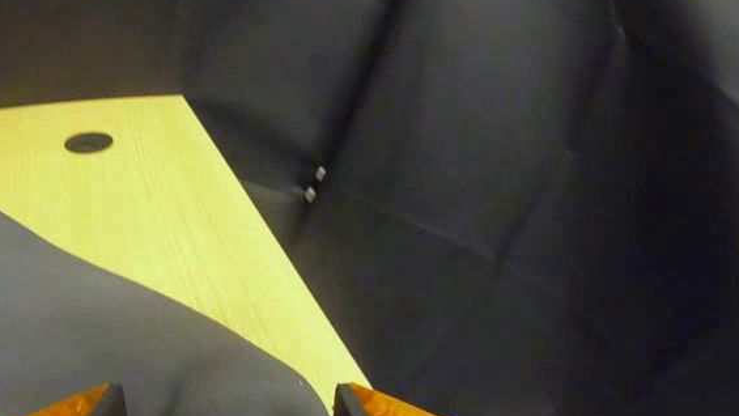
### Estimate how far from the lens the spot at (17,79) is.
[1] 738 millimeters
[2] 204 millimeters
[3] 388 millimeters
3

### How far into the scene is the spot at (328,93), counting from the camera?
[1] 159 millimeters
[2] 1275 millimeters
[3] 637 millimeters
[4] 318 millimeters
3

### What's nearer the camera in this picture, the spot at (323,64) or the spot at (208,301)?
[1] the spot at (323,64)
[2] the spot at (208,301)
2

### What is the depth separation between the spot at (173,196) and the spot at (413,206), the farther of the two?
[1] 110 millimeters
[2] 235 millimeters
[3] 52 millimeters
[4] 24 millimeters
2

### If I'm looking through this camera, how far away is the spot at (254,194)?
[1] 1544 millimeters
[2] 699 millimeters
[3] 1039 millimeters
2

